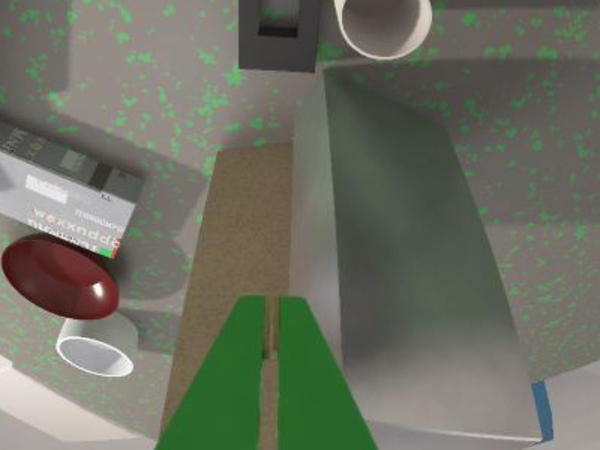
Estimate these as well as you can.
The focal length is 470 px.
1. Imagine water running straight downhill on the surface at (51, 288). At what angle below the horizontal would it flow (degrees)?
46
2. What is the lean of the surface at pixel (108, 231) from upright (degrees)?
90
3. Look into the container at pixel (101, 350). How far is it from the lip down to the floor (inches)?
1.3
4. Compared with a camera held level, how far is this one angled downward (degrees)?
45
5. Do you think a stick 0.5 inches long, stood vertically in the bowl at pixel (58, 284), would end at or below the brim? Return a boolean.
True
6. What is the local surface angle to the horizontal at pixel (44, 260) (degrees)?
2
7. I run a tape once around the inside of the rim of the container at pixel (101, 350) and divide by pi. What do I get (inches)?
3.0
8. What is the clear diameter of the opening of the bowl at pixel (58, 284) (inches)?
4.4
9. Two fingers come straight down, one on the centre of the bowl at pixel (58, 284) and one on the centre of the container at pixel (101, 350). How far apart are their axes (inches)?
4.5
